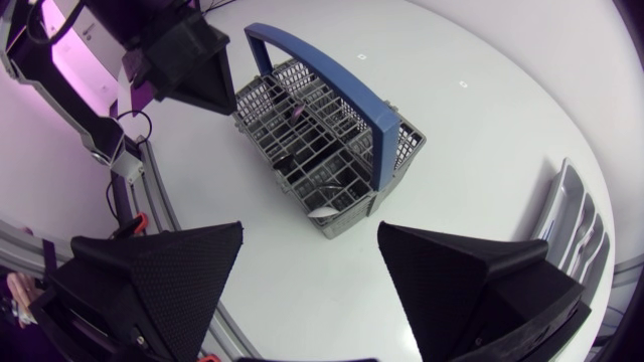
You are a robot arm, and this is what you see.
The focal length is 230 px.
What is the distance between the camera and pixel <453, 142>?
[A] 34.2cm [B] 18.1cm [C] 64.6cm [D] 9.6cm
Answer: A
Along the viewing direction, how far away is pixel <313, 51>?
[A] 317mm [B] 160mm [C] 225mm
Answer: B
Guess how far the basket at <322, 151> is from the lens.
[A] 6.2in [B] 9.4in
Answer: B
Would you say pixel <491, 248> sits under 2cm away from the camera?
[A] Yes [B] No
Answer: B
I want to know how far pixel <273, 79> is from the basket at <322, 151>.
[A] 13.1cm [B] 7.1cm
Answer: A
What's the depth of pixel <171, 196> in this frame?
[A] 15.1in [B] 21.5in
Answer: A
